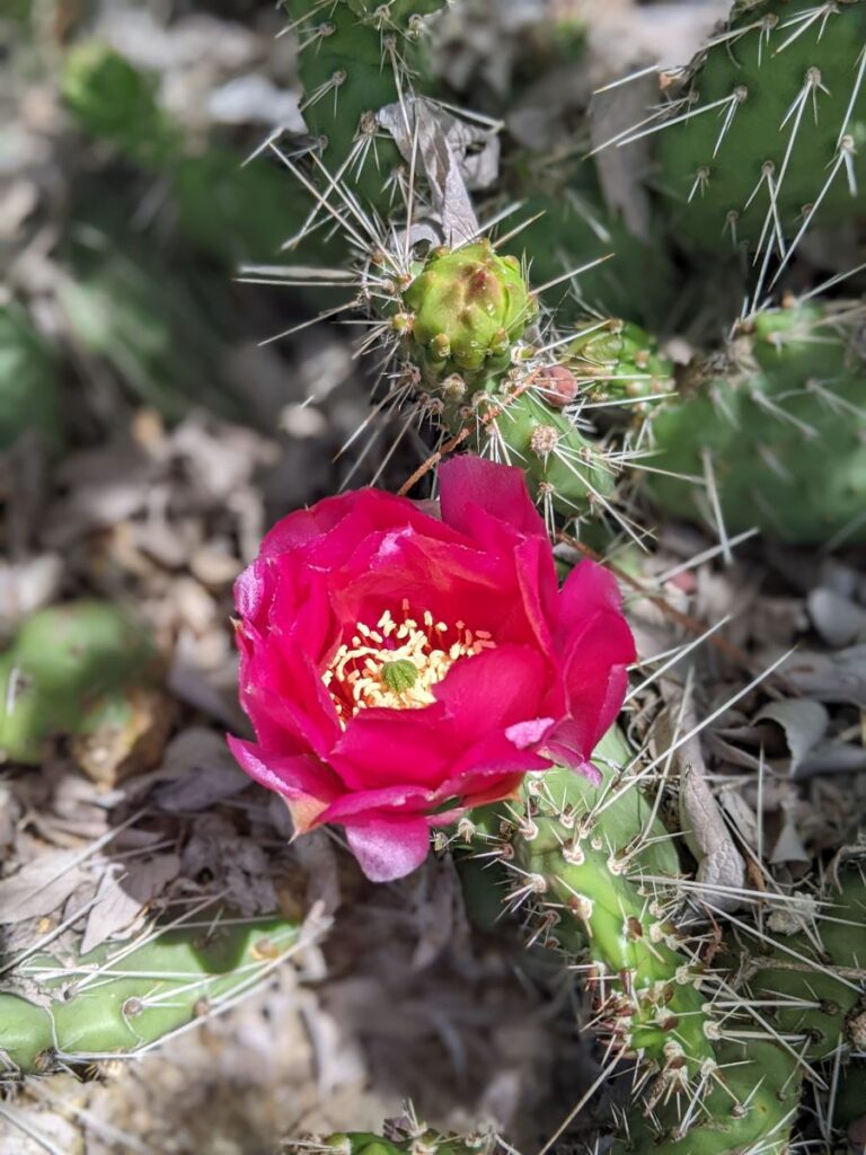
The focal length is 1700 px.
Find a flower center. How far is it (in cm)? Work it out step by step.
Pixel: (398, 662)
Edges: (329, 689), (484, 629)
Size in the image = √((484 - 329)² + (689 - 629)²) = 166 px
Real size ≈ 2.9 cm
Distance = focal length · real size / size in the image = 1700 · 2.9 / 166 = 29.7 cm
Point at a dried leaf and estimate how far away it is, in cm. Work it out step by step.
Pixel: (445, 159)
Edges: (413, 99), (477, 235)
Size in the image = √((477 - 413)² + (235 - 99)²) = 150 px
Real size ≈ 2.9 cm
Distance = focal length · real size / size in the image = 1700 · 2.9 / 150 = 32.9 cm
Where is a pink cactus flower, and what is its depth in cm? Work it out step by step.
Pixel: (420, 661)
Edges: (239, 761), (592, 564)
Size in the image = √((592 - 239)² + (761 - 564)²) = 404 px
Real size ≈ 6.7 cm
Distance = focal length · real size / size in the image = 1700 · 6.7 / 404 = 28.2 cm
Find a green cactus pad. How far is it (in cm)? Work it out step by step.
Pixel: (612, 910)
Edges: (557, 772), (685, 1087)
Size in the image = √((685 - 557)² + (1087 - 772)²) = 340 px
Real size ≈ 5.8 cm
Distance = focal length · real size / size in the image = 1700 · 5.8 / 340 = 29.0 cm
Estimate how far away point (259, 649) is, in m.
0.28
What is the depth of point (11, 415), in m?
0.42
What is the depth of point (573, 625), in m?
0.28
